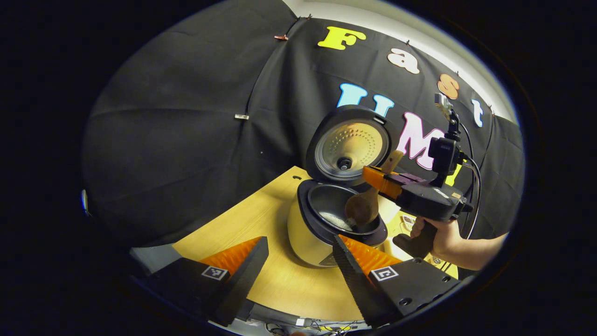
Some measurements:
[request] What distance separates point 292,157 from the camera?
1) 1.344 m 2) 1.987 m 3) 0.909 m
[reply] 3
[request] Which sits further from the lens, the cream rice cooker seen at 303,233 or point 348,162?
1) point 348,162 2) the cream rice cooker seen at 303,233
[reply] 1
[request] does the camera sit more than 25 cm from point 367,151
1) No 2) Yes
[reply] 2
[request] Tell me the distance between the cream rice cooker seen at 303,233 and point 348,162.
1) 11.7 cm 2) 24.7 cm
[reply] 2
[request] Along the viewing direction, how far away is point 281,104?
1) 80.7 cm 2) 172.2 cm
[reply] 1
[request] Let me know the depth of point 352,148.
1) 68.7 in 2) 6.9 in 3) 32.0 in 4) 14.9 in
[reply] 4
